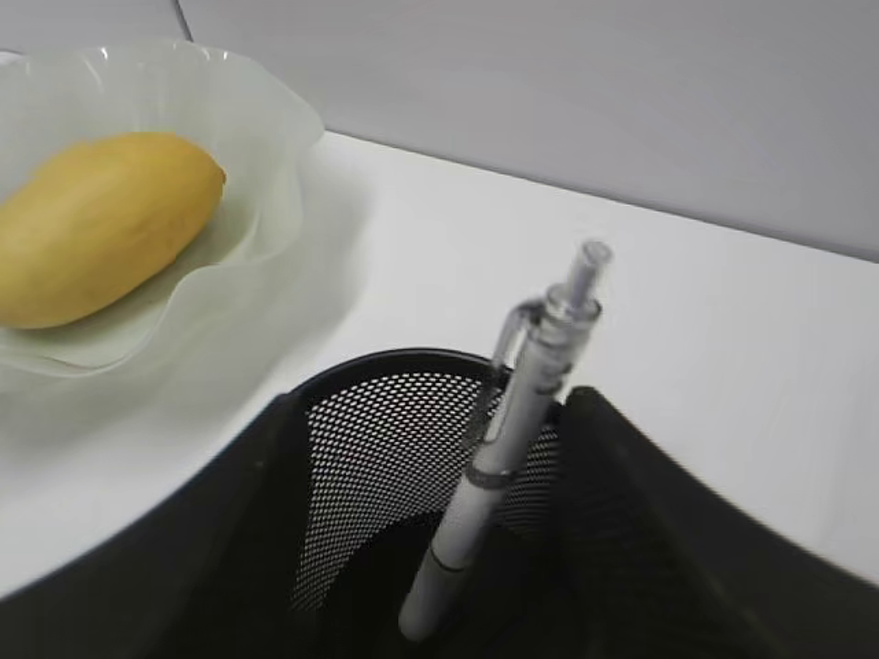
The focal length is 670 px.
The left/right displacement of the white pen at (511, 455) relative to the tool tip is 1.5 cm right.
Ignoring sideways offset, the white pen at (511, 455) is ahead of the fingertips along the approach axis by 0.5 cm.
